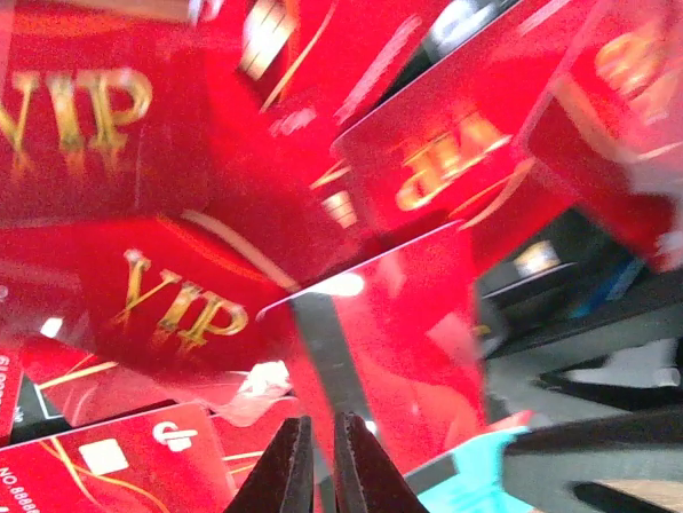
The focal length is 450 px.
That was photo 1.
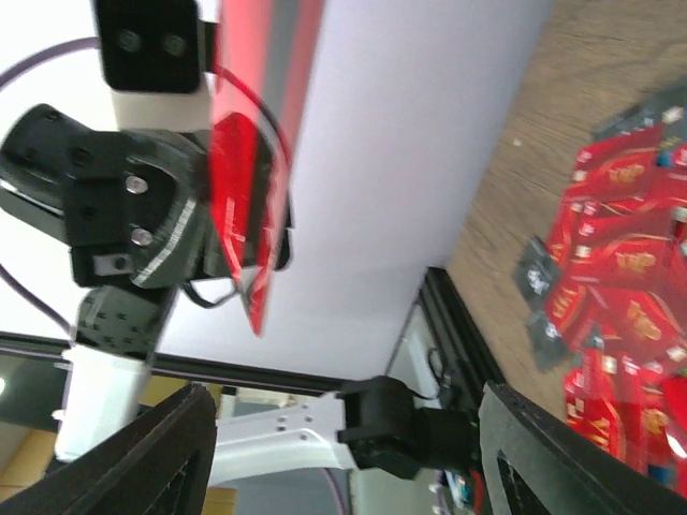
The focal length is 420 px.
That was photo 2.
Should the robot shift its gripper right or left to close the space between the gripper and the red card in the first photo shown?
left
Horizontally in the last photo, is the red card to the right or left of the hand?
right
